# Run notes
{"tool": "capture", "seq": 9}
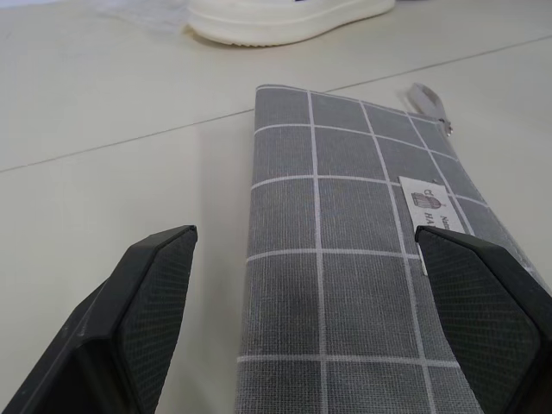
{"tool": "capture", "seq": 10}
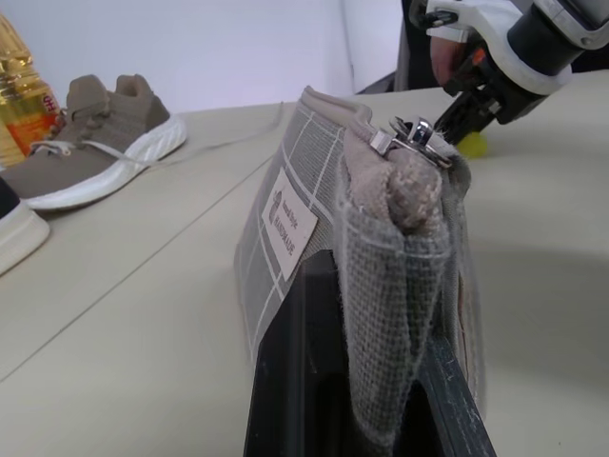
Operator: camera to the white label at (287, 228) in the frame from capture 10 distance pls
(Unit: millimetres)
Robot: 148
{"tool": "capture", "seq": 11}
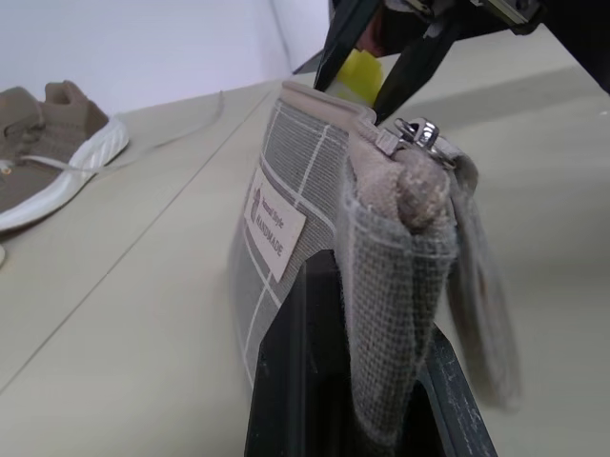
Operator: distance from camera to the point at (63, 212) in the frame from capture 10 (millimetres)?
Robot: 409
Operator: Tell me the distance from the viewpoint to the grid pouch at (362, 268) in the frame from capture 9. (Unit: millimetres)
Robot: 133
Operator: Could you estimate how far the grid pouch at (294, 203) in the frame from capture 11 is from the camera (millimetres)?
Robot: 132
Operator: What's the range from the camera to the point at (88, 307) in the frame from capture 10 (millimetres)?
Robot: 252
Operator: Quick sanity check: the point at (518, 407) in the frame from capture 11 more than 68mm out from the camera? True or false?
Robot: true
